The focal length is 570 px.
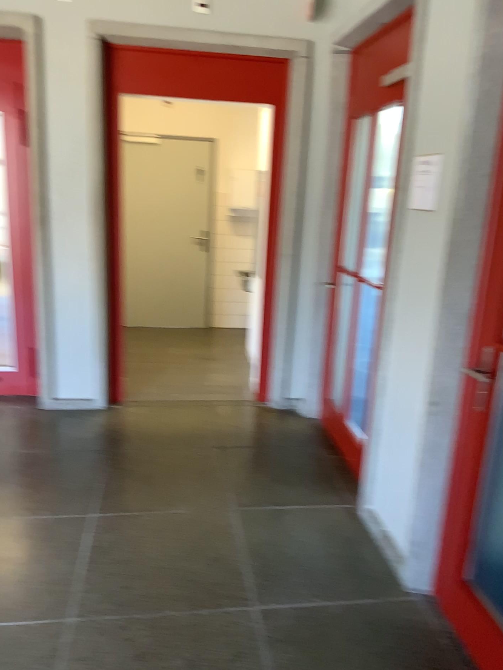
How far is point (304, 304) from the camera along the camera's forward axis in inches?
156

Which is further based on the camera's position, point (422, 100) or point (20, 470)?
point (20, 470)

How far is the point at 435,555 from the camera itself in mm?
2221

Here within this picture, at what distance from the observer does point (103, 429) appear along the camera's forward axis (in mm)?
3631

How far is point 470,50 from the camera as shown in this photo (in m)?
1.90

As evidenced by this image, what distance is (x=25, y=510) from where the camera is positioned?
2.72 m

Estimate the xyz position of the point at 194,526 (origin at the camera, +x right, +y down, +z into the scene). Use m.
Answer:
(-0.27, 0.89, 2.66)

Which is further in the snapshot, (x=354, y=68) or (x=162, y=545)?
(x=354, y=68)

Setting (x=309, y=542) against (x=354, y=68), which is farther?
(x=354, y=68)

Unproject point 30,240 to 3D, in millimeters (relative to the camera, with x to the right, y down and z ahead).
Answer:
(-1506, -649, 3871)

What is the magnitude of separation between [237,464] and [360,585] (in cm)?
113

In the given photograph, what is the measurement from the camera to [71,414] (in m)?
3.86

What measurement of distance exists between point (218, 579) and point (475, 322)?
4.65ft

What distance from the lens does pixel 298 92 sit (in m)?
3.69

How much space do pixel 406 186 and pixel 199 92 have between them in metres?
1.80

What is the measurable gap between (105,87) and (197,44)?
0.63 metres

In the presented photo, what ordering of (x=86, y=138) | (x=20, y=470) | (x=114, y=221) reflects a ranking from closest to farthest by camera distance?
(x=20, y=470), (x=86, y=138), (x=114, y=221)

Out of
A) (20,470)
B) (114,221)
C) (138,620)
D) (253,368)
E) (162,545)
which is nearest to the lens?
(138,620)

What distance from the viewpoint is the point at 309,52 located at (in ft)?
11.8

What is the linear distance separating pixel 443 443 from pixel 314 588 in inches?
30.6

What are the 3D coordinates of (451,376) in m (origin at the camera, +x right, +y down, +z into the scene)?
(0.73, 0.15, 2.08)

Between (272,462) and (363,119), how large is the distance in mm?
2024

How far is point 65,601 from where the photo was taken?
2.15m
